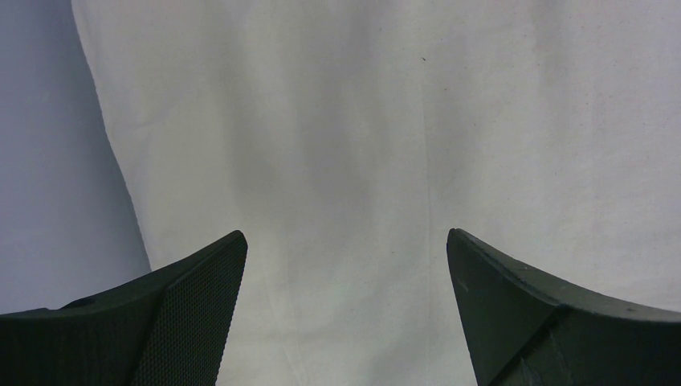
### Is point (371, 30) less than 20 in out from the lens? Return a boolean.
True

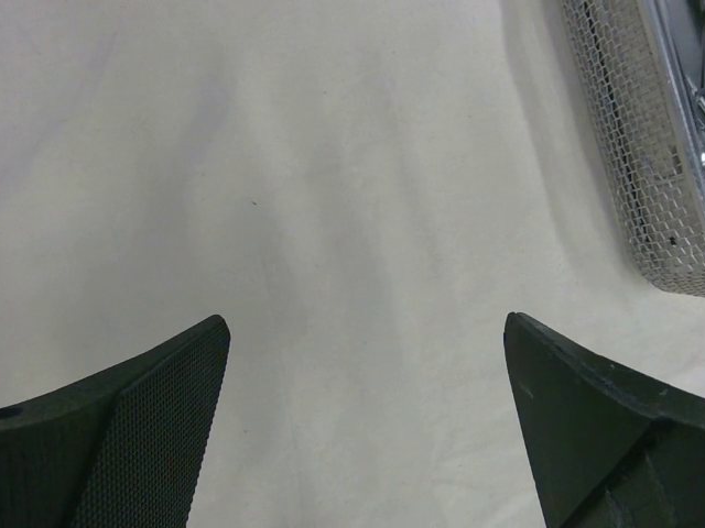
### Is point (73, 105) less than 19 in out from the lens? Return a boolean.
True

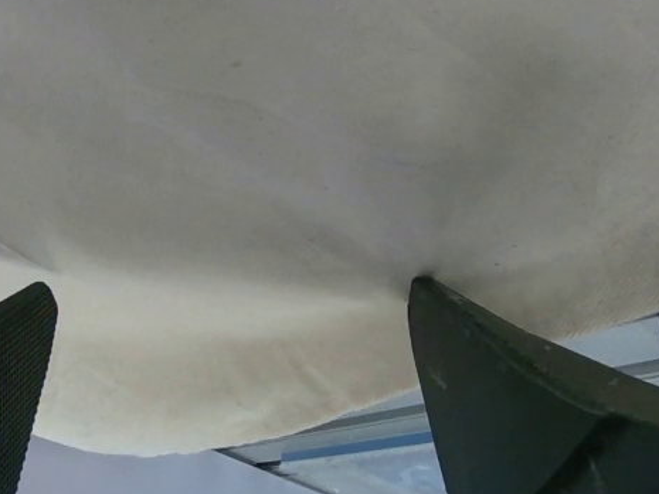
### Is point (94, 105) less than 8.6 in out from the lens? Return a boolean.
True

